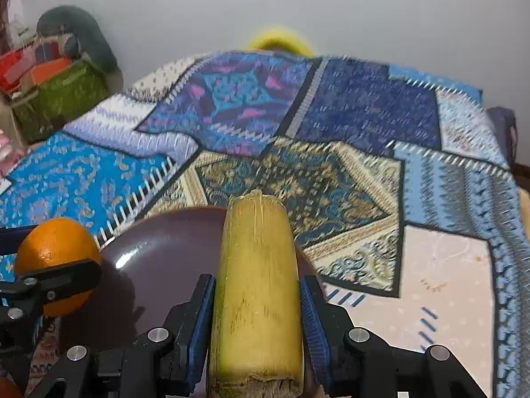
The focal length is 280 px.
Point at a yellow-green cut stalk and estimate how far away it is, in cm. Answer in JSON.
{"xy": [257, 336], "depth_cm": 8.2}
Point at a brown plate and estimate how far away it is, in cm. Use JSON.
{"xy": [152, 266], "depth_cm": 20.2}
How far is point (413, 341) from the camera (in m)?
0.15
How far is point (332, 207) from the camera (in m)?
0.25
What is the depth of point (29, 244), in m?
0.13
